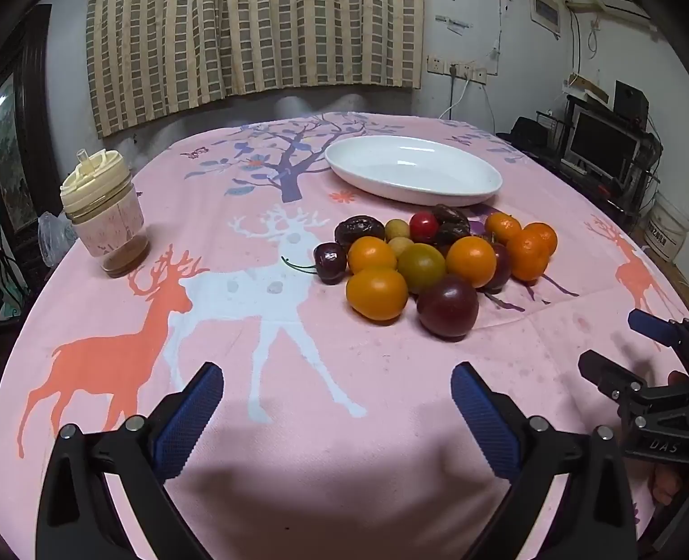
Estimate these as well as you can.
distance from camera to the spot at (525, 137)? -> ~43.0 inches.
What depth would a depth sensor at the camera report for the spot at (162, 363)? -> ~6.1 inches.
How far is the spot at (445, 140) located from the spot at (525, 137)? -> ~38.2 inches.
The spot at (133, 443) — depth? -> ~1.9 inches.
